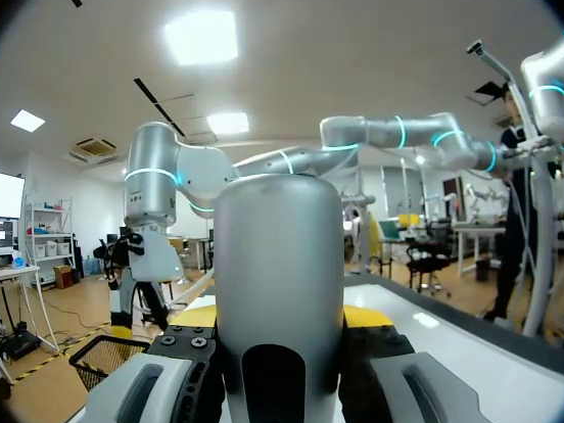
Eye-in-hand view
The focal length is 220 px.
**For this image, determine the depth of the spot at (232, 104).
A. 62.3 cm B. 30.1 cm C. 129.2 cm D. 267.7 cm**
D

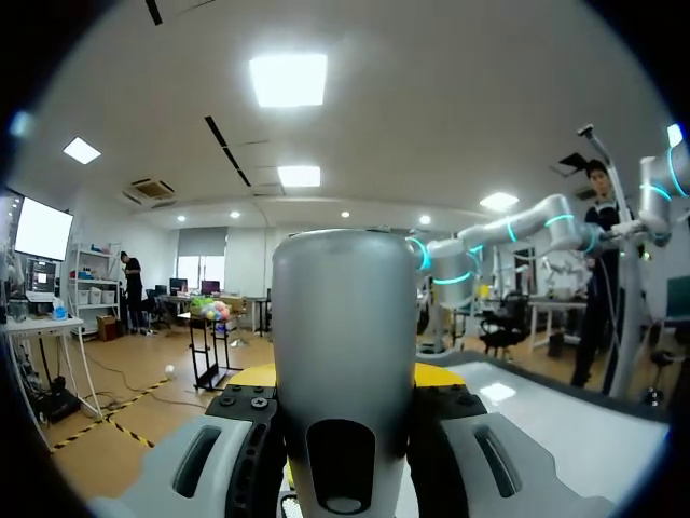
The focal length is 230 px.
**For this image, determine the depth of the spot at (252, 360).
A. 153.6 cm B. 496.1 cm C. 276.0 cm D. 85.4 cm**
C

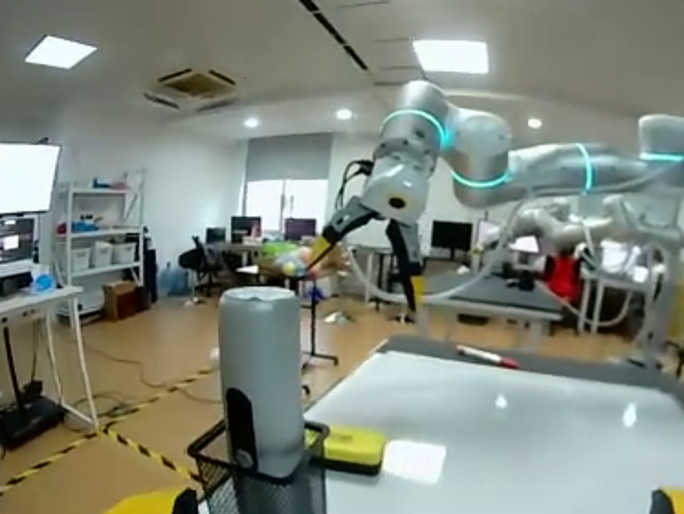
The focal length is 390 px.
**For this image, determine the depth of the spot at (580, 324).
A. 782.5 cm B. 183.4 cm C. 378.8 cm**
C

